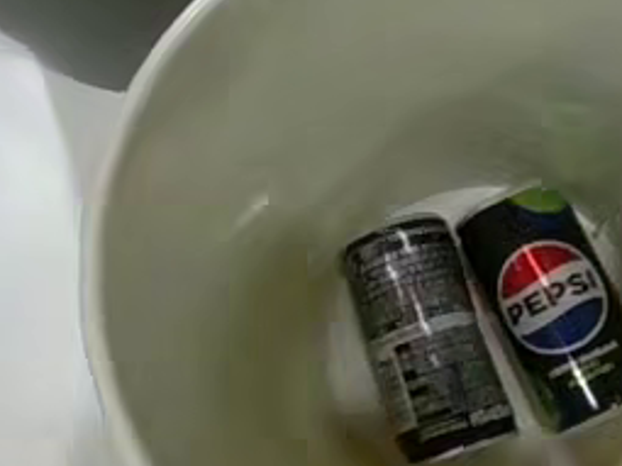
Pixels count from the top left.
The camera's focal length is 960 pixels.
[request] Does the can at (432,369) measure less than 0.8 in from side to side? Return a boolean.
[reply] false
